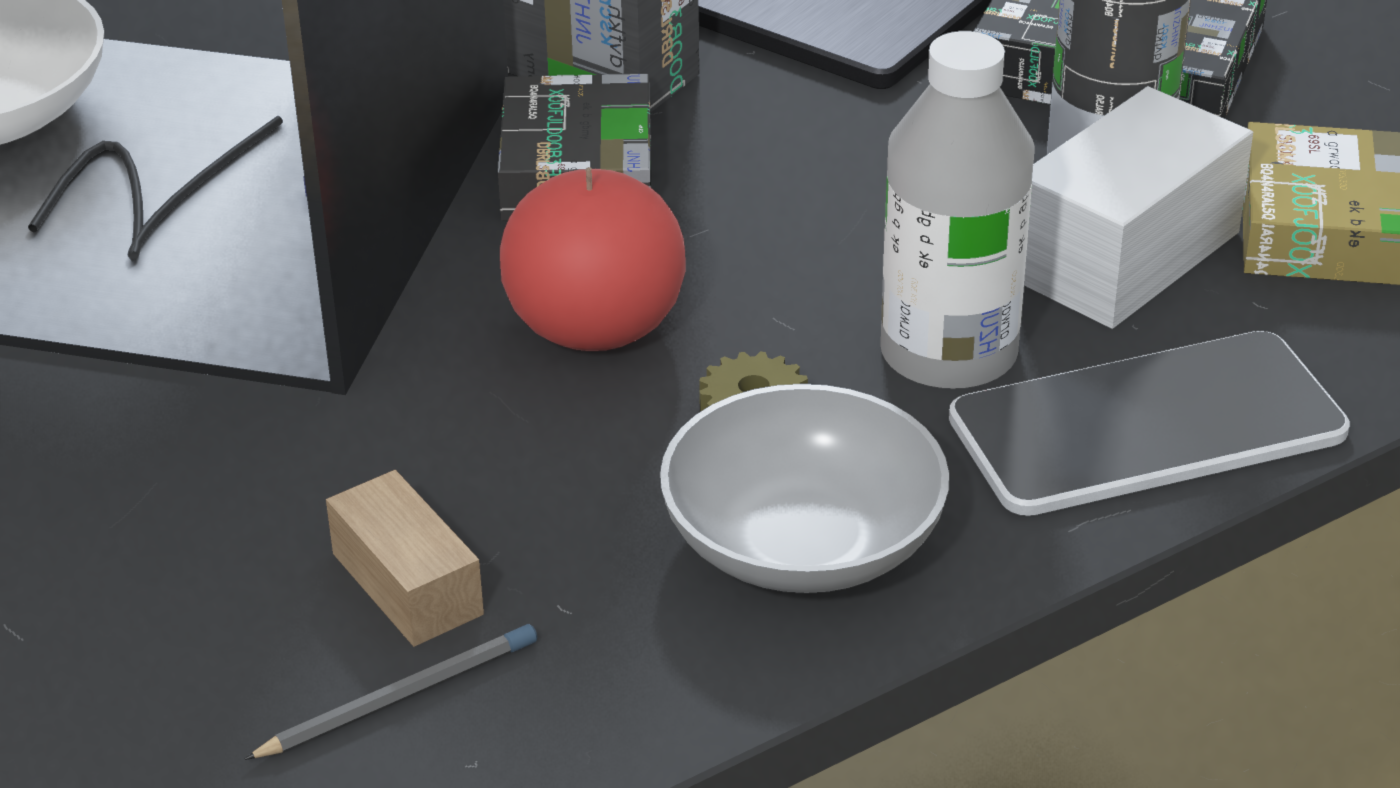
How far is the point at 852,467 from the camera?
1.072 metres

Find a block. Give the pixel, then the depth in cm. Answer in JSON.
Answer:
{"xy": [405, 557], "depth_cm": 100.2}

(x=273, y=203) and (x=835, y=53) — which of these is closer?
(x=273, y=203)

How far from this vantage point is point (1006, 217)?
1.076m

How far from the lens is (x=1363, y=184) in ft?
3.907

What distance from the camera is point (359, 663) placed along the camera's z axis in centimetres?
99.8

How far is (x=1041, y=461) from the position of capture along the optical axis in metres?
1.073

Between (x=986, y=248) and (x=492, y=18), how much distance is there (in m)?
0.310

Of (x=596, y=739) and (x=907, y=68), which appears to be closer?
(x=596, y=739)

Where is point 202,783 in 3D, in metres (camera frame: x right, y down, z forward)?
(-0.180, 0.141, 0.950)

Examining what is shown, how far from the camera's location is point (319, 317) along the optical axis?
3.804 ft

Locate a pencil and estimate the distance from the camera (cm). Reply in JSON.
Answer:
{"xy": [397, 692], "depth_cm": 97.7}

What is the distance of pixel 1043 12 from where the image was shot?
4.285 ft

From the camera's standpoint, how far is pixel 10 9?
132.8 centimetres

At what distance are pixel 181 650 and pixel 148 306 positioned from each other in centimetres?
21.8

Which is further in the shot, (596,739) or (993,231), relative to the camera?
(993,231)

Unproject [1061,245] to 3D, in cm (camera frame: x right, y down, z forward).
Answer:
(15.9, -6.5, 115.2)

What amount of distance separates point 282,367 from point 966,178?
0.307 m

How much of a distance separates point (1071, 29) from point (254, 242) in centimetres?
38.8
